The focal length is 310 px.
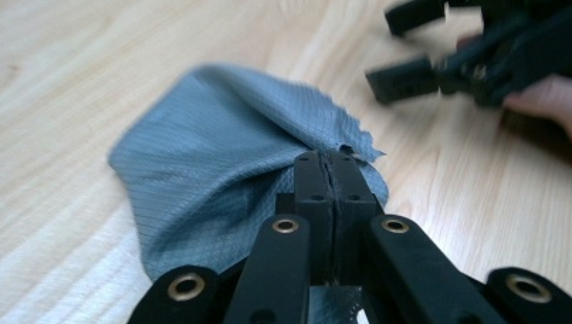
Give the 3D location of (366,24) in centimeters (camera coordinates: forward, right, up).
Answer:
(25.5, 6.8, 11.5)

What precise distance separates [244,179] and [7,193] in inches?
4.22

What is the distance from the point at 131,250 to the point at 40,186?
5.7 cm

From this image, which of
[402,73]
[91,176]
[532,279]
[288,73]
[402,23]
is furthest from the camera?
[402,23]

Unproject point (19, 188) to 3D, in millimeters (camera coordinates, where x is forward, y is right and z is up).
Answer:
(143, -123, -12)

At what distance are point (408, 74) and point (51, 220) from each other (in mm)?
198

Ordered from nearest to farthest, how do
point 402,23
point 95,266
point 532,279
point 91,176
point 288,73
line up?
1. point 532,279
2. point 95,266
3. point 91,176
4. point 288,73
5. point 402,23

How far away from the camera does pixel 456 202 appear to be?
0.174 m

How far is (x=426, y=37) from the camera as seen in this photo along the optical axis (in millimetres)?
258

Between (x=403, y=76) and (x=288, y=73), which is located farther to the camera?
(x=288, y=73)

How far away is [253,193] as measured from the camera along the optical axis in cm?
14.7

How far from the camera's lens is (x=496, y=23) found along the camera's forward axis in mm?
174

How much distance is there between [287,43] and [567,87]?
0.174 meters

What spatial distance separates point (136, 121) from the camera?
0.556ft

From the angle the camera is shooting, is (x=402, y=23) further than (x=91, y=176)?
Yes

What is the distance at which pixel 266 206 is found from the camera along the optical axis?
0.141 m

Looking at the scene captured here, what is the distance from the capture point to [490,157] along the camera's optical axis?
196 mm

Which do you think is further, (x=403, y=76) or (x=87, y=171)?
(x=403, y=76)

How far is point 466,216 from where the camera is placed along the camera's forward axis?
0.555 ft

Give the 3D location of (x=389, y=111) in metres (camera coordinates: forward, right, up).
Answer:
(0.204, 0.069, 0.034)

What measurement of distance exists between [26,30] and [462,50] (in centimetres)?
26.2

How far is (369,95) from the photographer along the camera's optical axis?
0.686 ft

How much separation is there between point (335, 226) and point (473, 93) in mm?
138
